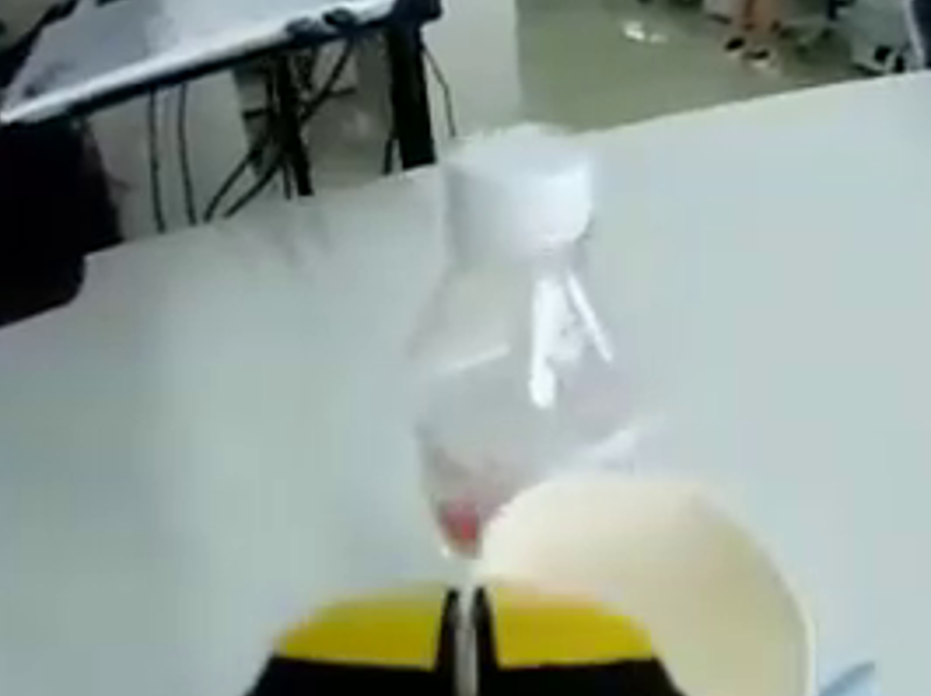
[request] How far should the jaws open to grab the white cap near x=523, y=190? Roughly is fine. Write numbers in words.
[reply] three centimetres
